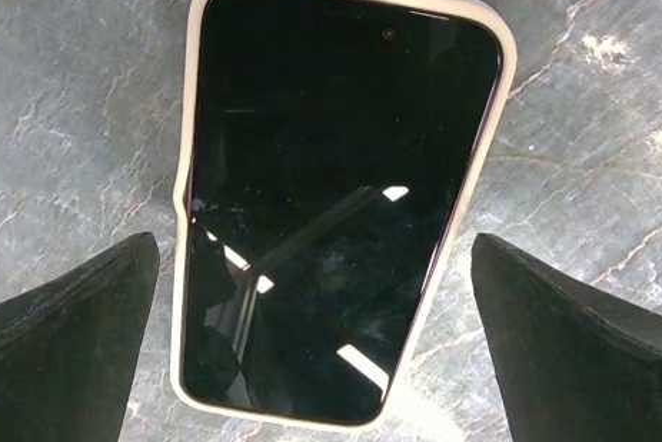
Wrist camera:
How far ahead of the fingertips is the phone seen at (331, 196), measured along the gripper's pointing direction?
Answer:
Looks like 0.3 in.
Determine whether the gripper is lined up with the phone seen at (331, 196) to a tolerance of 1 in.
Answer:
yes
